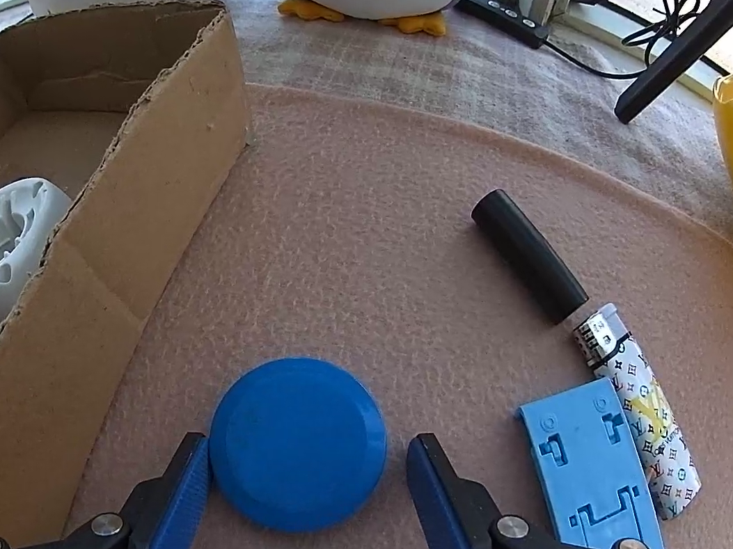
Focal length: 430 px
Which word wrongly describes where the blue round lid is relative to the patterned lighter, right or left?
Options: right | left
right
Spin the picture a full turn in its own plane. Which side of the blue round lid is the patterned lighter on then, right or left?
Options: right | left
right
